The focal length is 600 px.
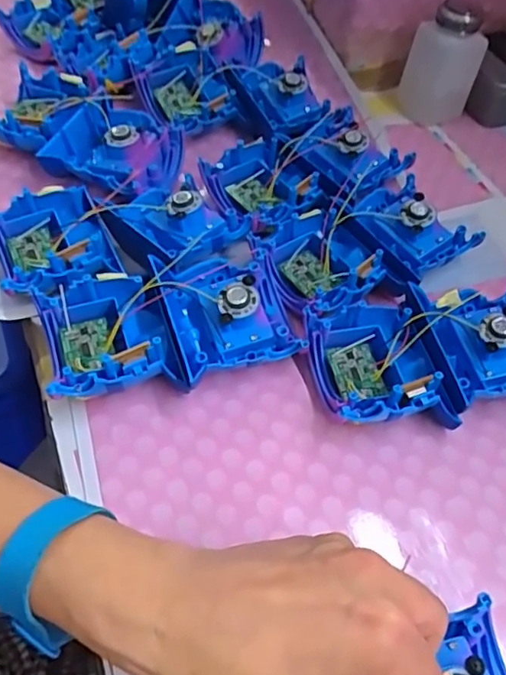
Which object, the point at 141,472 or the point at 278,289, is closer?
the point at 141,472

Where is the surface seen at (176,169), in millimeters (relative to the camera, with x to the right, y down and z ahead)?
(-66, -144, 516)

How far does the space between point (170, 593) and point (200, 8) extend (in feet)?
1.88

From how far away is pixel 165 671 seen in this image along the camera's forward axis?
205 millimetres

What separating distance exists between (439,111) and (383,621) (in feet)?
1.70

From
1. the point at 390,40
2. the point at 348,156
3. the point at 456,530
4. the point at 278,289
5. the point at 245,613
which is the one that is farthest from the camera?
the point at 390,40

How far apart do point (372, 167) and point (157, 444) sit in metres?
0.29

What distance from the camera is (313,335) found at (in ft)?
1.28

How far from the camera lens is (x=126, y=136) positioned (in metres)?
0.47

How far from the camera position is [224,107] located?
20.55 inches

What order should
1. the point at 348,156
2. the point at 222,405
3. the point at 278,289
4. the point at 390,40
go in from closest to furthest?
the point at 222,405 → the point at 278,289 → the point at 348,156 → the point at 390,40

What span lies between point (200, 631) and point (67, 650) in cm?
31.2

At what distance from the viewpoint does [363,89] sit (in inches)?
24.51

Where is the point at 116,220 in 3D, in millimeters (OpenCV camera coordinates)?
(-98, -84, 435)

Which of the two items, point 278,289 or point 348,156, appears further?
point 348,156

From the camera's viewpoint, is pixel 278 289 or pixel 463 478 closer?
pixel 463 478

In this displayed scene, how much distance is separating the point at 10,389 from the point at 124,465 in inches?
7.67

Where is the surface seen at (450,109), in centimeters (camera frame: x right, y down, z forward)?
(19.4, -22.4, 59.1)

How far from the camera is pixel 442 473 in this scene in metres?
0.36

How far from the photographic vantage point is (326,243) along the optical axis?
0.44 meters

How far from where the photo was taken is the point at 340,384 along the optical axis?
0.37m

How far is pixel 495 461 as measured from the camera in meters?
0.37

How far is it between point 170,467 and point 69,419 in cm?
7.1
